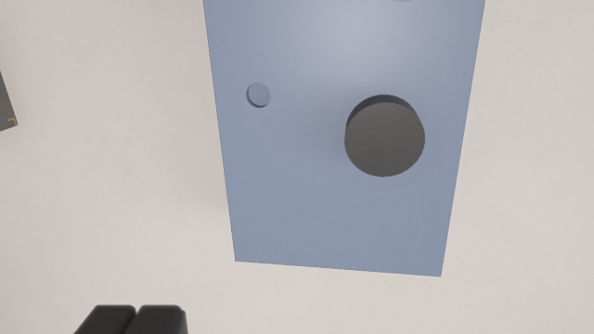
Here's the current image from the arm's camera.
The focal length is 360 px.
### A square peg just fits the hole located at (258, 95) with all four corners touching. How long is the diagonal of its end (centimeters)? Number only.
1

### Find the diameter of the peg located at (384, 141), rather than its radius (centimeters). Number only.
3

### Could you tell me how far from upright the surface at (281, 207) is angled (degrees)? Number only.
90

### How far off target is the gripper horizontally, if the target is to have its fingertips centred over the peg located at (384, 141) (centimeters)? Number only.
6

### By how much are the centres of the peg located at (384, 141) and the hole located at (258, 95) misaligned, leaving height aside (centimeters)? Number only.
5

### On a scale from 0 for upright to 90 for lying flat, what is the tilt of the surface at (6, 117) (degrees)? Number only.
0

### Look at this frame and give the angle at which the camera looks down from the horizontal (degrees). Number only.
65

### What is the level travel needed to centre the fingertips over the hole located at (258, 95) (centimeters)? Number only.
4

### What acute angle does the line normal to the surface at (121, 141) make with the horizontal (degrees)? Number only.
90

